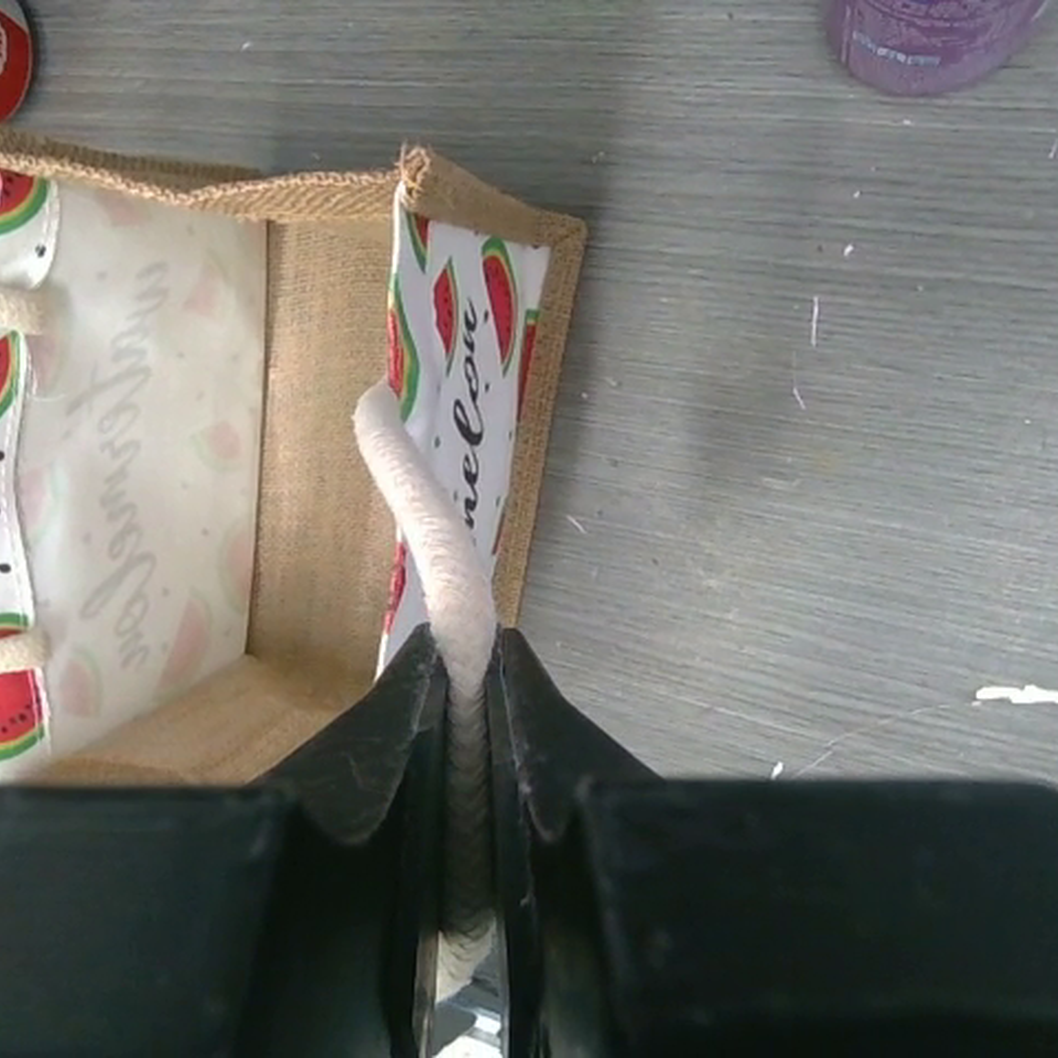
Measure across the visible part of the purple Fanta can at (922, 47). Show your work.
True span: about 5.2 cm
Edge pixels: (832, 47), (1019, 47)
Apparent span = 1019 - 832 = 187 px
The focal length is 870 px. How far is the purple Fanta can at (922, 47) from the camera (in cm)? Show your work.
Distance = focal length * true span / apparent span = 870 * 5.2 / 187 = 24.2 cm
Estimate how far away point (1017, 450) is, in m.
0.285
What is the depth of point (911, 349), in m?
0.290
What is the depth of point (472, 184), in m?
0.221
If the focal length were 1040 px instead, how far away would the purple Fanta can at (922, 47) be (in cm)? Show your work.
Distance = focal length * true span / apparent span = 1040 * 5.2 / 187 = 28.9 cm
